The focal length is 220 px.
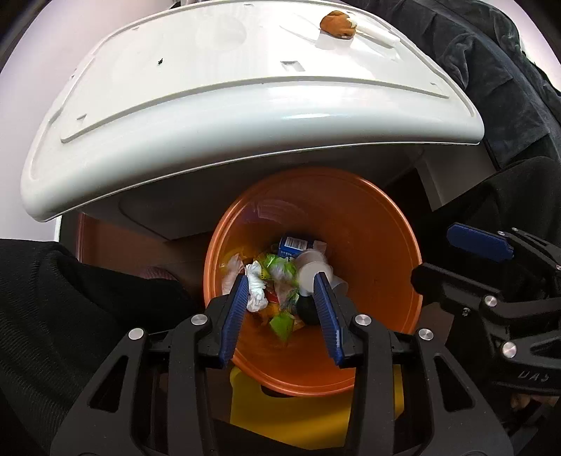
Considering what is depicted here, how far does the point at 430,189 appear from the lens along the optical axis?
0.42m

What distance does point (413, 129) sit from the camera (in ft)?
0.53

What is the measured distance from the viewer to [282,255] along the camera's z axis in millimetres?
383

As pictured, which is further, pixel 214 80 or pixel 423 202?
pixel 423 202

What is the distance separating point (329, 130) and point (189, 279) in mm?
430

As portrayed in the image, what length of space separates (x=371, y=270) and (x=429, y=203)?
0.939 feet

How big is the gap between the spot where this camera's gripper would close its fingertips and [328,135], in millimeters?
110

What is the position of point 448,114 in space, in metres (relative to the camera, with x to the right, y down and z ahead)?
(0.209, -0.142, 0.182)

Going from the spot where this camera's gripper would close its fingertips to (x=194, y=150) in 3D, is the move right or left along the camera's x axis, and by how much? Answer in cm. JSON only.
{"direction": "left", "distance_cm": 5.7}

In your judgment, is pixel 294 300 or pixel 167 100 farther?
pixel 294 300

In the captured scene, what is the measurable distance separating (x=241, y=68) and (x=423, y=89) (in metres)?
0.23

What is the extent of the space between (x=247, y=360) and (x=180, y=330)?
0.14 metres

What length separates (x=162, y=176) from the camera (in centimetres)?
13.3

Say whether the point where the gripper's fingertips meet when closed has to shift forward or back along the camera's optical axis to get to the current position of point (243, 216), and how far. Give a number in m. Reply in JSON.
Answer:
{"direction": "forward", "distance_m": 0.097}

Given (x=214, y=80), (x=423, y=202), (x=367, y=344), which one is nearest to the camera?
(x=367, y=344)

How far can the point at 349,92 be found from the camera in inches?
6.28

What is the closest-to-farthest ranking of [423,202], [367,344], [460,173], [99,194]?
[367,344], [99,194], [460,173], [423,202]

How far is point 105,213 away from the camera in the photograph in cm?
20.1

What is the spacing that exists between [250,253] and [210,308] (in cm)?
28.7

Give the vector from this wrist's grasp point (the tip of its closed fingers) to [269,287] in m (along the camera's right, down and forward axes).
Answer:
(-0.023, 0.071, 0.244)

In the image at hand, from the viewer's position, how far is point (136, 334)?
0.06 metres

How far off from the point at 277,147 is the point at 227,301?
106 mm

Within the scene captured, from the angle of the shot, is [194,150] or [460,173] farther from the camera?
[460,173]

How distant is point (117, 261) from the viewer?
1.418ft

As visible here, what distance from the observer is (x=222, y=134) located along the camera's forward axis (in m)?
0.13

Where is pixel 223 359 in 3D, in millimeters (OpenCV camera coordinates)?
(-20, 45, 62)

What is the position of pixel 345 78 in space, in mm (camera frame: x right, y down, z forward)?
(62, -146, 167)
